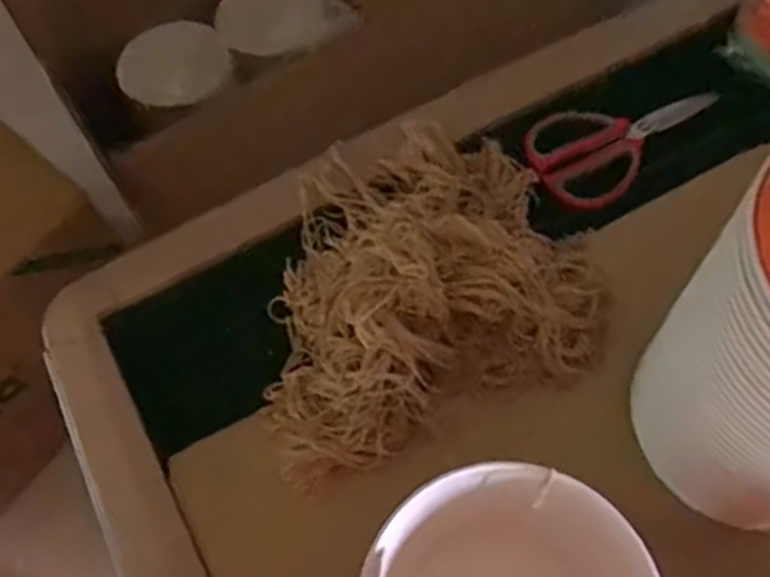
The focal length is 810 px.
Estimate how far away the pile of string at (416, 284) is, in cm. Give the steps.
Endpoints: (269, 421), (598, 272)
Actual size ≈ 27.9 cm
Size in the image = √((598 − 269)² + (421 − 272)²) = 361 px
Depth = focal length × actual size ÷ size in the image = 810 × 27.9 ÷ 361 = 62.6 cm
